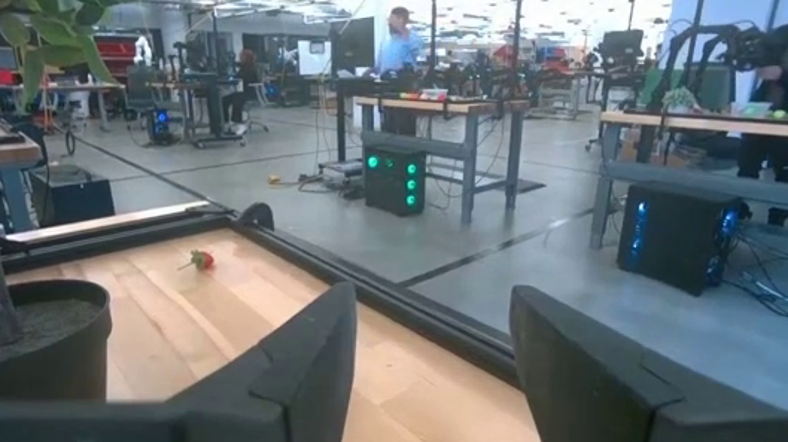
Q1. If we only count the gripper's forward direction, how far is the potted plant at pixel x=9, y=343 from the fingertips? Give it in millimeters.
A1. 177 mm

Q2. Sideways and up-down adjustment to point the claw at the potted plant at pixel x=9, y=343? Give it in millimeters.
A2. left 265 mm and down 123 mm

